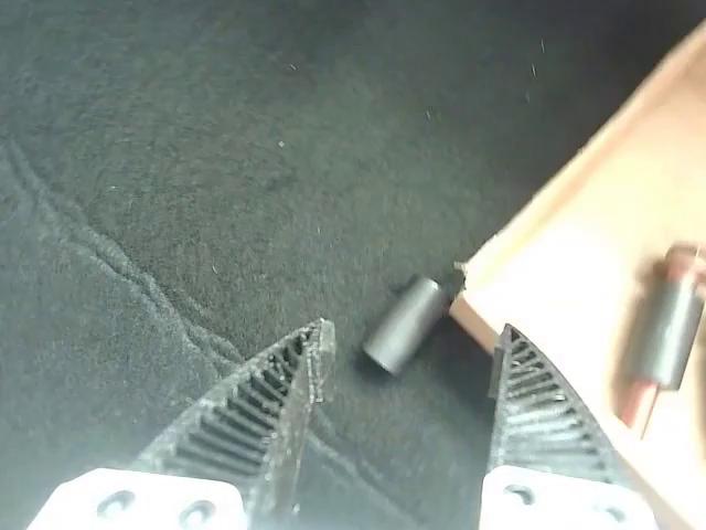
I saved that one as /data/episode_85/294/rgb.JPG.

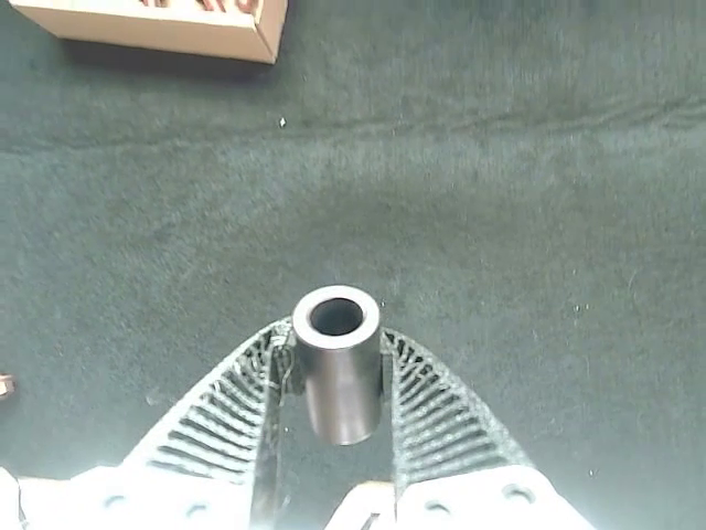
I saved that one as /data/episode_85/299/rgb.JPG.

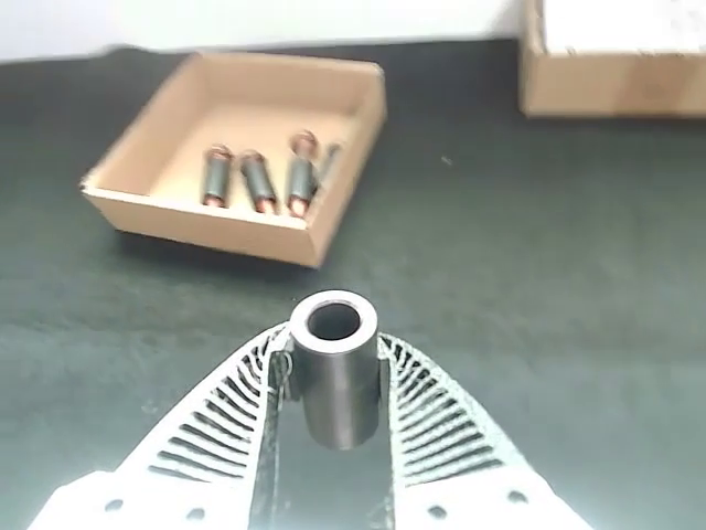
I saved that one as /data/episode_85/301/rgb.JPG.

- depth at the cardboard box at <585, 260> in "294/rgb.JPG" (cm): 19.1
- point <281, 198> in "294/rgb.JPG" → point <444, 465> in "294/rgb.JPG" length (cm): 12.0
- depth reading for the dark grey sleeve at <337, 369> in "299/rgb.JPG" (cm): 11.5
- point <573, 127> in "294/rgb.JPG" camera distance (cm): 20.9
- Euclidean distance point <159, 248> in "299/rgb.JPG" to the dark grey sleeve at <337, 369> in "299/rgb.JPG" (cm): 23.7
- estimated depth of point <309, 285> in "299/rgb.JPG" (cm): 30.3
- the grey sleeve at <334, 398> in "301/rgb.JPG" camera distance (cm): 11.9
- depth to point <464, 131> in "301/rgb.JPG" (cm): 37.3
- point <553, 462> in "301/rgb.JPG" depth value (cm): 23.8
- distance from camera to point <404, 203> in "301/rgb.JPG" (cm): 34.2
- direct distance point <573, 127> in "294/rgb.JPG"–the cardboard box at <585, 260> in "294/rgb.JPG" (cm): 5.8
